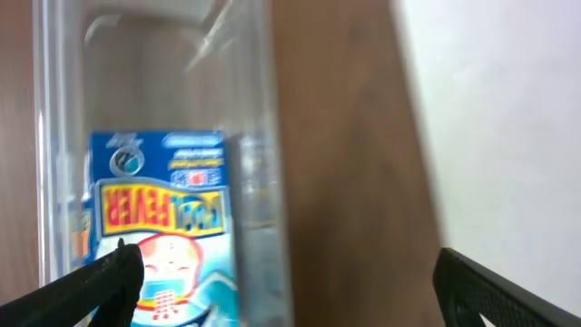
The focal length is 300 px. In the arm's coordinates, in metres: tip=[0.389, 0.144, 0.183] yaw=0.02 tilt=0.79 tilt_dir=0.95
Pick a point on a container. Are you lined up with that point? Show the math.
Container: at (152, 66)
Spot straight below the gripper: (183, 236)
Error right in the image: about -0.032 m
Error up in the image: about 0.148 m
Image right, in the arm's axes = (cos(yaw), sin(yaw)) = (cos(0.02), sin(0.02)) = (1.000, 0.020)
Image up, in the arm's axes = (-sin(yaw), cos(yaw)) = (-0.020, 1.000)
Move = error right * image right + error up * image up = -0.032 * (1.000, 0.020) + 0.148 * (-0.020, 1.000) = (-0.035, 0.147) m
New position = tip + move = (0.389, 0.144) + (-0.035, 0.147) = (0.354, 0.291) m
Length of the move = sqrt((-0.035)^2 + 0.147^2) = 0.151 m
Lined up (within 0.02 m)? 0.151 >= 0.02, so no
